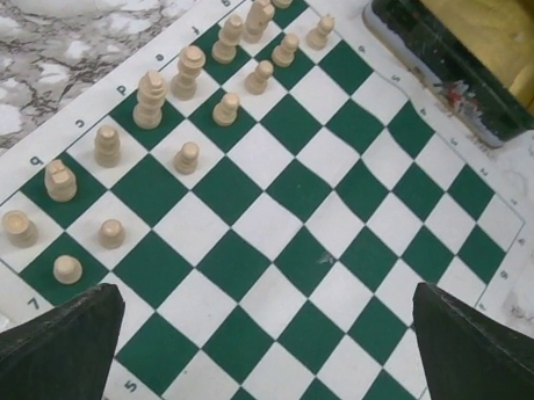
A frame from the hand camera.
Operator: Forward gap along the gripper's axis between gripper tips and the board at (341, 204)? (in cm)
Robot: 17.4 centimeters.
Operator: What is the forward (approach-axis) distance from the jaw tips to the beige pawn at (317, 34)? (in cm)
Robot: 28.7 centimeters.
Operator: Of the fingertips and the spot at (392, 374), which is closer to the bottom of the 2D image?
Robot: The spot at (392, 374).
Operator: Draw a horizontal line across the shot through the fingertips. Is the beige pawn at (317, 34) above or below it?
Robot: Above.
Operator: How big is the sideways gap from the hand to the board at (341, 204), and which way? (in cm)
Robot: 4.7 centimeters right.
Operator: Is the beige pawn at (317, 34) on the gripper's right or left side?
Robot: Right.
